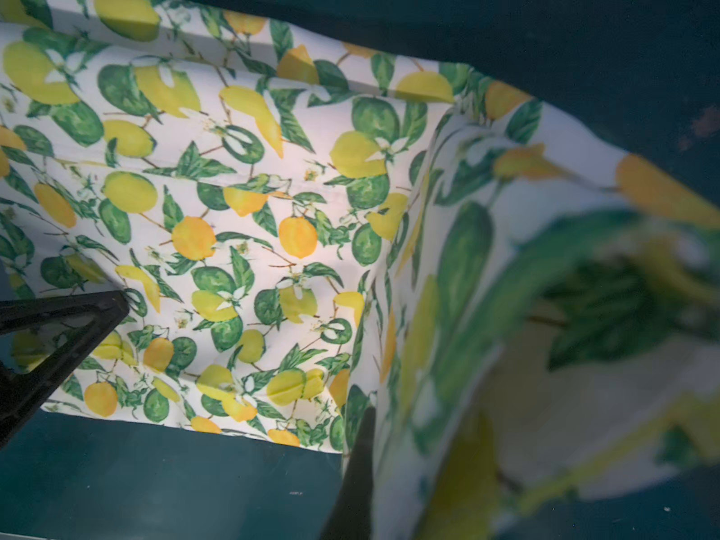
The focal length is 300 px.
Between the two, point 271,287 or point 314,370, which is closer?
point 271,287

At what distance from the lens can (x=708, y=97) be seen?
0.121 meters

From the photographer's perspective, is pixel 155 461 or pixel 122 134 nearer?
pixel 122 134

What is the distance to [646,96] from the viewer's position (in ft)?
0.408

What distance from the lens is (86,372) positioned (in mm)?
227

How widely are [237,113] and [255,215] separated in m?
0.046

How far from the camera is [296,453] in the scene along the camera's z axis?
256 millimetres

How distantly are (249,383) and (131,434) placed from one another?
14.0cm

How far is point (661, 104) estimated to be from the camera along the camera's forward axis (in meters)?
0.125

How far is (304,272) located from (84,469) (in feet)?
0.987

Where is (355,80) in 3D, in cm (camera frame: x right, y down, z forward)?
(-0.2, -7.4, 12.3)

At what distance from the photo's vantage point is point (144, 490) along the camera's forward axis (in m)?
0.304

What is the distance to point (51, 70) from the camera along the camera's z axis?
124 millimetres

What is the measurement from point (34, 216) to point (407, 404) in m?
0.219

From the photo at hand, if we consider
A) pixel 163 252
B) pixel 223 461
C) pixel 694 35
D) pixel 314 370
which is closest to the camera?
pixel 694 35

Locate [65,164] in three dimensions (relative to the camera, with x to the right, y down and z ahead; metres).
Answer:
(-0.140, -0.047, 0.151)

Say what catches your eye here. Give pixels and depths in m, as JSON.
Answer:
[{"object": "lemon cloth", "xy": [236, 224], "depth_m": 0.161}]

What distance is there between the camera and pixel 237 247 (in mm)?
167
